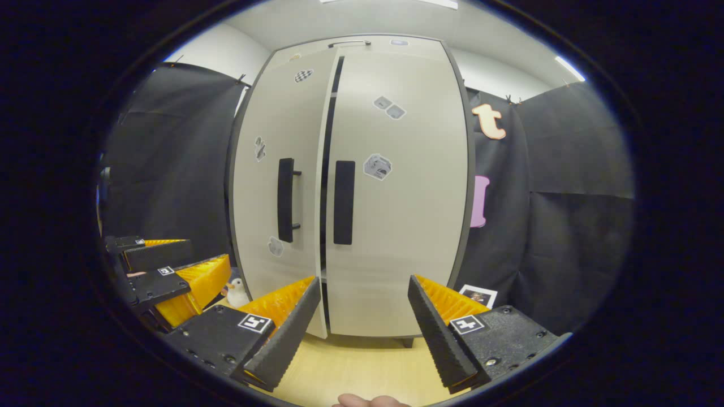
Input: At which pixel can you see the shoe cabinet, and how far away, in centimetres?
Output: (390,226), 28cm
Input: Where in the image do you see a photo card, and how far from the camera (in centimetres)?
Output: (478,295), 54cm
